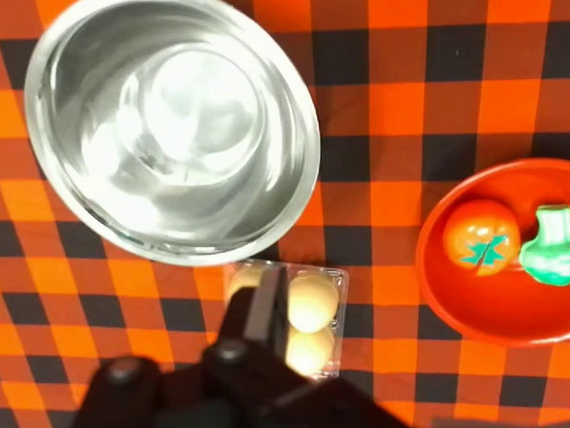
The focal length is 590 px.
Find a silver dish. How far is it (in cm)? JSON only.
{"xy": [169, 107], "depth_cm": 45.2}
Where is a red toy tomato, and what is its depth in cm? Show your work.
Location: (481, 234)
Opposite edges: (477, 199), (485, 275)
Apparent span = sqrt((485 - 477)**2 + (275 - 199)**2) = 76 px
Real span ~ 5.9 cm
Depth = focal length * real span / apparent span = 590 * 5.9 / 76 = 45.8 cm
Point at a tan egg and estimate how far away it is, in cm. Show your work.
Location: (312, 287)
Opposite edges: (313, 273), (313, 331)
Apparent span = 331 - 273 = 58 px
Real span ~ 4.7 cm
Depth = focal length * real span / apparent span = 590 * 4.7 / 58 = 47.8 cm
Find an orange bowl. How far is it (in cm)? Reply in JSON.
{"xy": [513, 311], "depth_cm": 49.5}
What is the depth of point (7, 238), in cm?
54.5
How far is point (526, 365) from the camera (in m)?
0.55
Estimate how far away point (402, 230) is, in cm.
49.3
